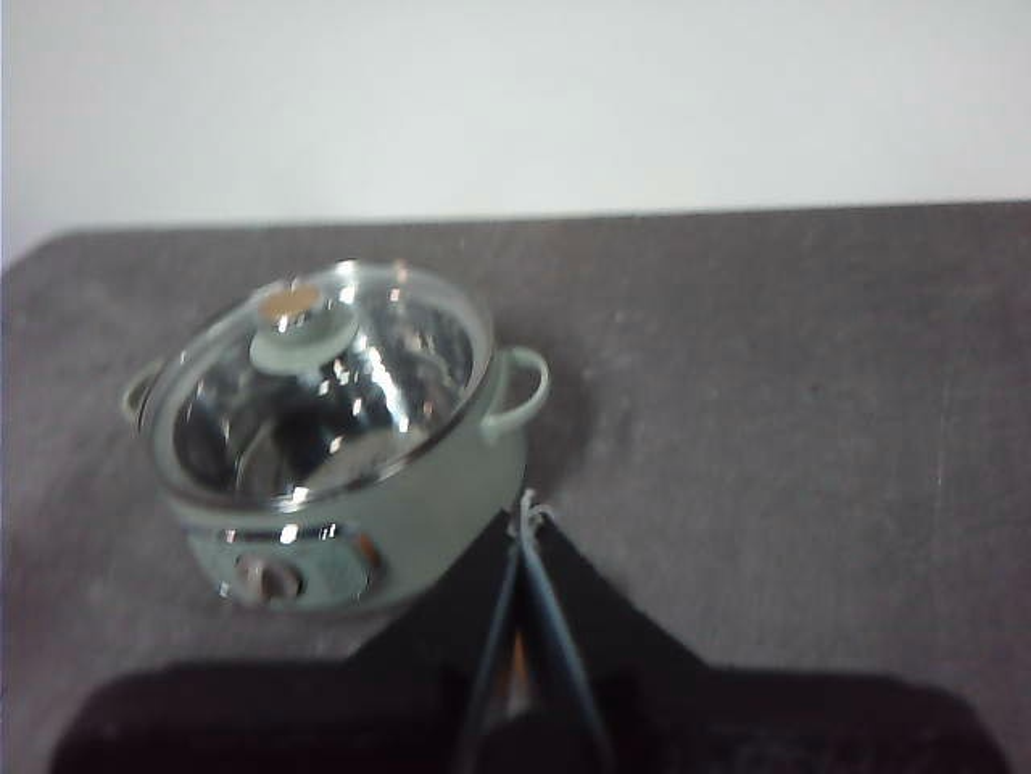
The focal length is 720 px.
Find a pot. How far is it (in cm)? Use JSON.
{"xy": [389, 534], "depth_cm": 42.3}
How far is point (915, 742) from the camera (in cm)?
5.4
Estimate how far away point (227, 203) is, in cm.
94.1
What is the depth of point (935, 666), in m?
0.411
